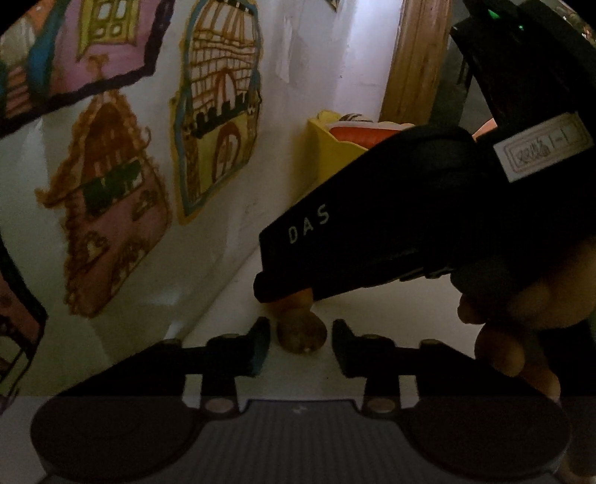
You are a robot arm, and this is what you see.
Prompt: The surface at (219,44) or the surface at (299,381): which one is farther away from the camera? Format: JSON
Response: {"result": "surface at (299,381)"}

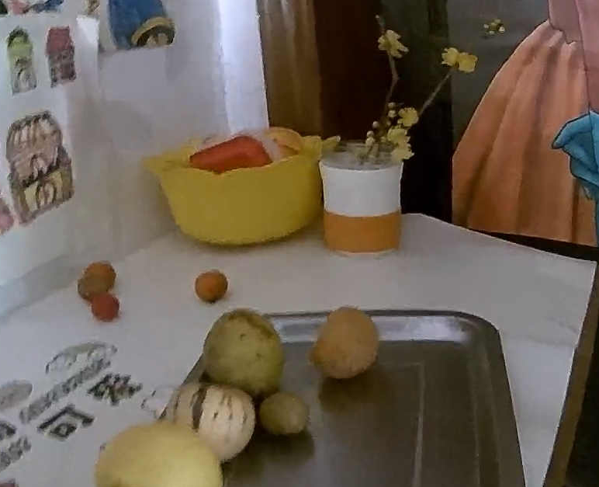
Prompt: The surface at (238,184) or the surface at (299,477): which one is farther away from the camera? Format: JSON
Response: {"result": "surface at (238,184)"}

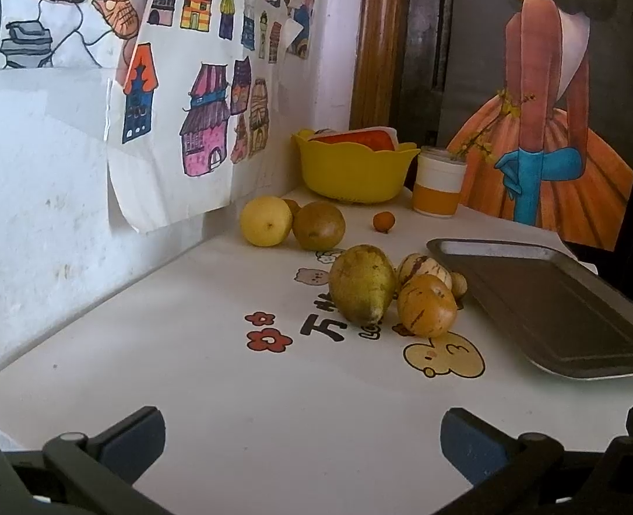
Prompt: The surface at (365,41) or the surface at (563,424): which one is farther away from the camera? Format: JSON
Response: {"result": "surface at (365,41)"}

